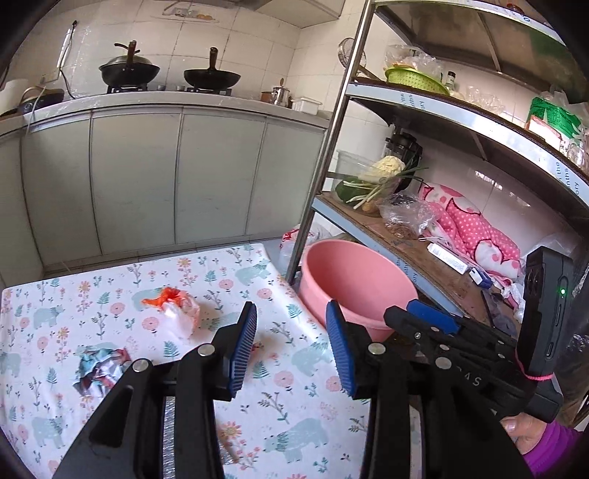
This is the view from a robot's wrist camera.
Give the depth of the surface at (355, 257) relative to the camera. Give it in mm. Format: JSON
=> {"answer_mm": 483}
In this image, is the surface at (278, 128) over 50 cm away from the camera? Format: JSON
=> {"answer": true}
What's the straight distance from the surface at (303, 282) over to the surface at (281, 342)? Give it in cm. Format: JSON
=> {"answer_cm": 11.1}
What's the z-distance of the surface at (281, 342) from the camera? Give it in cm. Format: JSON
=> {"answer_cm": 27.8}
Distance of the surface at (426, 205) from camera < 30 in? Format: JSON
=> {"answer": true}
